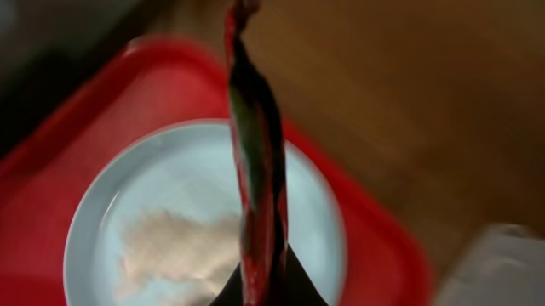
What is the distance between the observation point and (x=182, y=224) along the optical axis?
187 mm

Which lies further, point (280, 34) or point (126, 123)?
point (280, 34)

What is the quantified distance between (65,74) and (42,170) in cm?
6.6

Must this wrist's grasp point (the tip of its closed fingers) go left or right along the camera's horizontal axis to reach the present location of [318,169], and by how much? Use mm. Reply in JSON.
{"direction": "right", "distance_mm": 35}

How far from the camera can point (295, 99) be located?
0.210 meters

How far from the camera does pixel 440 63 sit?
0.228 meters

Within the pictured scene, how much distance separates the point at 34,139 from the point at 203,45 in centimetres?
12.8

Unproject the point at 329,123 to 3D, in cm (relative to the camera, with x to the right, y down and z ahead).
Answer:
(4.6, -2.2, 21.2)

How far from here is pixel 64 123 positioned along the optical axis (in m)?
0.183

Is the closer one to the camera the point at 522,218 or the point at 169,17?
the point at 169,17

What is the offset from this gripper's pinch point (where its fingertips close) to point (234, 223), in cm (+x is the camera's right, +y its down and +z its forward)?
(-2.4, 1.5, 9.8)

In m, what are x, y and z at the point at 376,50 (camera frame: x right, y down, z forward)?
(0.086, -0.082, 0.221)

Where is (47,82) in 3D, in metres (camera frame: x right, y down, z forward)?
(-0.147, -0.046, 0.180)

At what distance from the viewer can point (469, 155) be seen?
8.93 inches

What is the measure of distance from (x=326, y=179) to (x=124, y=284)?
0.152 metres

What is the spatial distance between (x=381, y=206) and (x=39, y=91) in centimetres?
25.3

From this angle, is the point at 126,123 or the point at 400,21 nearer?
the point at 126,123

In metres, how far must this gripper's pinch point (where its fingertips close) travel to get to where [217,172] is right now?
0.104

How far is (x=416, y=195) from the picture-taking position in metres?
0.218

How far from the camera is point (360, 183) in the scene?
212 mm

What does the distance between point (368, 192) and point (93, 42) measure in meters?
0.226

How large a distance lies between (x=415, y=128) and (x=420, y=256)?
0.326ft

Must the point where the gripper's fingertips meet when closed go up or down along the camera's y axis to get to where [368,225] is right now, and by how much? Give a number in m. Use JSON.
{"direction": "down", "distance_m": 0.020}

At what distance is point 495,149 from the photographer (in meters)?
0.230

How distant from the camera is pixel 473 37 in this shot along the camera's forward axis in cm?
23.3
